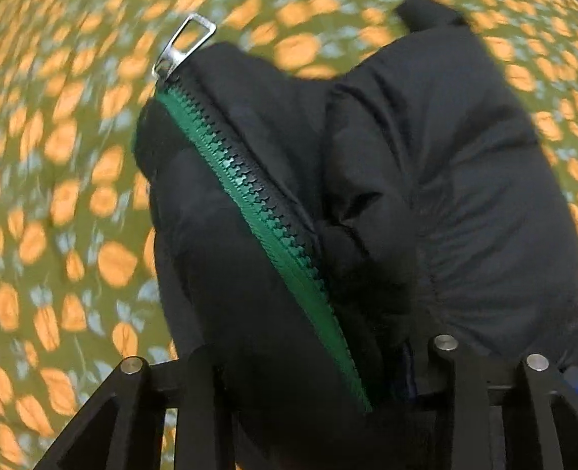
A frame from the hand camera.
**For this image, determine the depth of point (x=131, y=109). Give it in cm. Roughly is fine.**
26cm.

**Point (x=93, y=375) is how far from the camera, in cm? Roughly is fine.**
21cm.

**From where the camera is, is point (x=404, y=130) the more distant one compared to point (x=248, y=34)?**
Nope.

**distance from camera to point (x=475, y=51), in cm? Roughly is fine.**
21cm.

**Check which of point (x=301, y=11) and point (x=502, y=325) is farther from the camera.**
Point (x=301, y=11).

